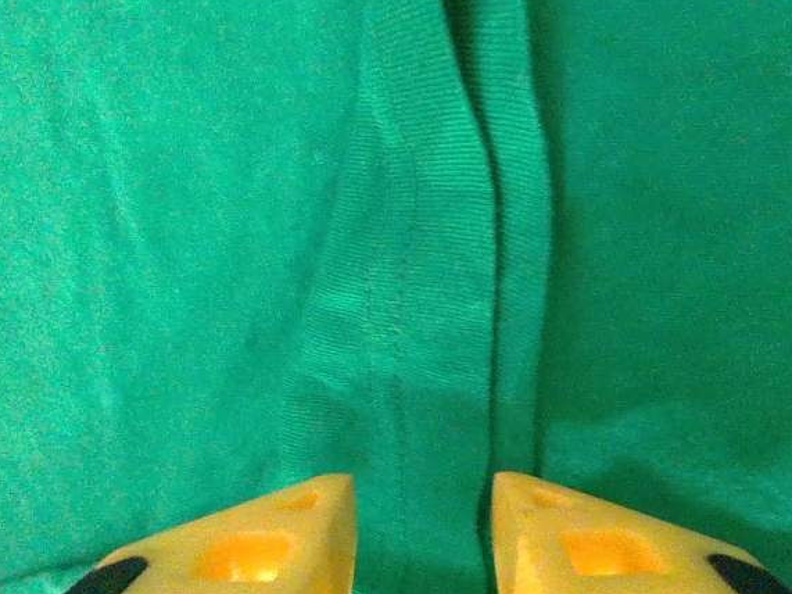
[request] Check the wrist cam and decide if the hand goes up or down to aim at the green cloth at [181, 215].
[reply] Up, in the image.
[request] Left of the end effector or right of it, where's the green cloth at [181, 215]?
[reply] Left, as far as I can tell.
[request] How much more forward travel do the fingers need to be level with the green cloth at [181, 215], in centimetres?
[reply] 5.2 cm in the pointing direction.
